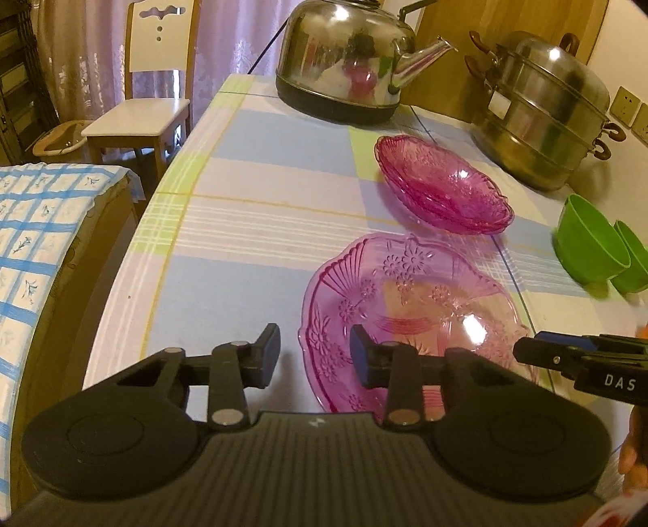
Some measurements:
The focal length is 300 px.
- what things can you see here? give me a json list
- ["kettle", "stacked steel pot", "pink plate", "pink bowl", "green bowls", "checked tablecloth", "chair", "curtain", "black gripper"]
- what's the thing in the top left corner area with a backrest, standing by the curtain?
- a wooden chair
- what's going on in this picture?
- a black gripper reaches toward a pink see-through plate on a table with a checked cloth, with a pink bowl, green bowls, a kettle and a stacked steel pot around it.
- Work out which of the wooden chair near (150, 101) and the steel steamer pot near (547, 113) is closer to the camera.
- the steel steamer pot
